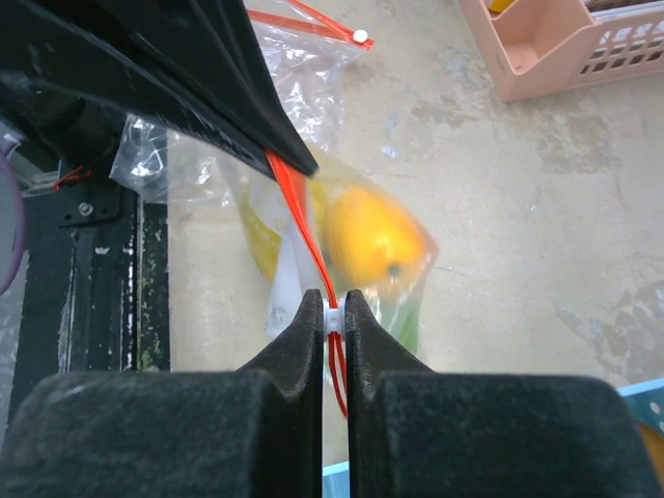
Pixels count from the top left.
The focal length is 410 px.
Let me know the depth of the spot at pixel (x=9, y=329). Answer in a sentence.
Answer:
The spot at pixel (x=9, y=329) has a depth from the camera of 15.5 inches.
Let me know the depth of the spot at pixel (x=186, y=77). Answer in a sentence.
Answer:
The spot at pixel (x=186, y=77) has a depth from the camera of 4.6 inches.
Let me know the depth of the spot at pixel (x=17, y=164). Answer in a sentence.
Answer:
The spot at pixel (x=17, y=164) has a depth from the camera of 17.7 inches.
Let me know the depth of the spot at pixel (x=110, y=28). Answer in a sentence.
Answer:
The spot at pixel (x=110, y=28) has a depth from the camera of 4.0 inches.
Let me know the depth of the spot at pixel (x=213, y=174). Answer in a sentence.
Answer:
The spot at pixel (x=213, y=174) has a depth from the camera of 17.6 inches.
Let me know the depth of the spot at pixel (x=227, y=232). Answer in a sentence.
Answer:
The spot at pixel (x=227, y=232) has a depth from the camera of 16.7 inches.
